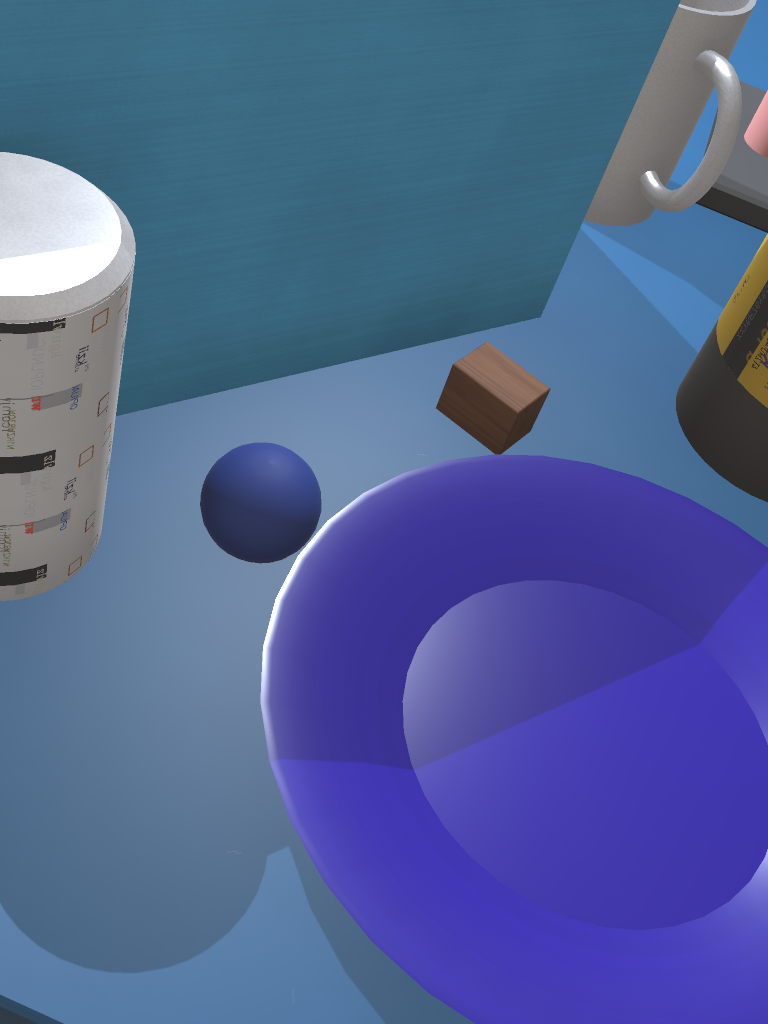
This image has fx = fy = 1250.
> the ball how wide
Give it in cm. Answer in a sentence.
To fit around the ball, the fingers should spread 3.8 cm.
> What distance is there between the block at (492, 398) and the plate at (535, 740) in cm? Answer in a sentence.
The actual distance between the block at (492, 398) and the plate at (535, 740) is close to 13.7 cm.
